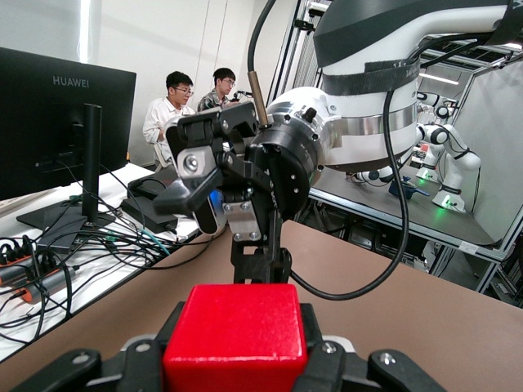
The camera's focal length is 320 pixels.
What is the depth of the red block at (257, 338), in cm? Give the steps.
Actual size ≈ 4.7 cm
Edges: (171, 338), (304, 338)
Size in pixels = 304 − 171 = 133 px
Depth = focal length × actual size ÷ size in pixels = 320 × 4.7 ÷ 133 = 11.3 cm
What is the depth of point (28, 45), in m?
2.06
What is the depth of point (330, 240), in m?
1.21
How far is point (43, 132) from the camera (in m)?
0.74
